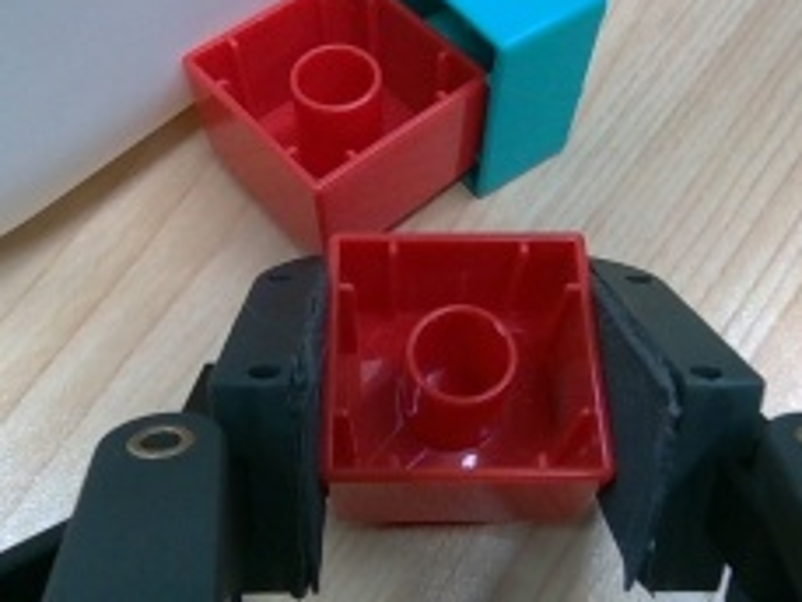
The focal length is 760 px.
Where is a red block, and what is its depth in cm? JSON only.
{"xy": [341, 96], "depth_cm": 11.7}
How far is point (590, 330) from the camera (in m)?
0.089
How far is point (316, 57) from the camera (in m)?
0.111
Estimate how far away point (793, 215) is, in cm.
12.4
